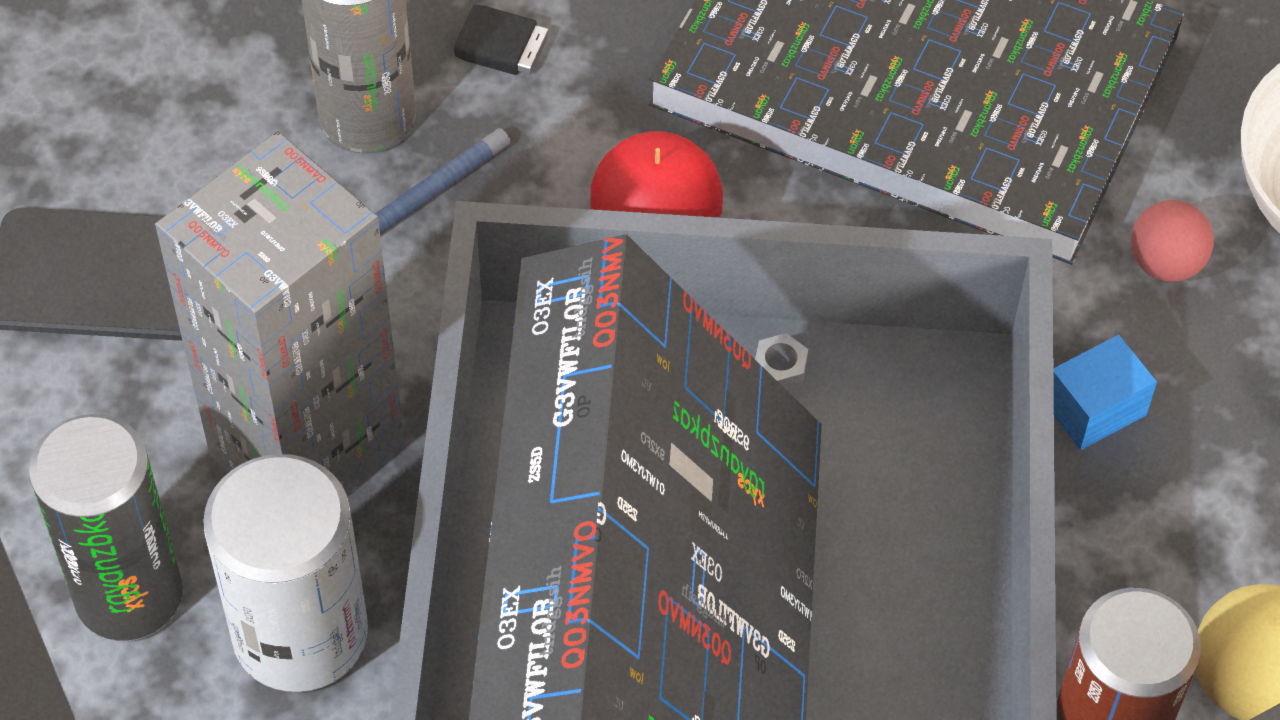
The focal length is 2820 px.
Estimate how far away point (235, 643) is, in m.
1.343
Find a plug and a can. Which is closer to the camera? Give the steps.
Plug: pixel (500, 40), depth ≈ 155.7 cm
Can: pixel (107, 526), depth ≈ 127.4 cm
Depths: 127.4 < 155.7
Closer to the camera: can
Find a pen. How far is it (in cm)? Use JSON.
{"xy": [442, 179], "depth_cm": 150.9}
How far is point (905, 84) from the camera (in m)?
1.530
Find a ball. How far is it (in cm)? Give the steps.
Pixel: (1172, 240)
Edges: (1131, 241), (1213, 241)
Size in pixels = 1213 - 1131 = 82 px
Actual size ≈ 4.2 cm
Depth = focal length × actual size / size in pixels = 2820 × 4.2 / 82 = 144.4 cm
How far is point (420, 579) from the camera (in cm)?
130.9
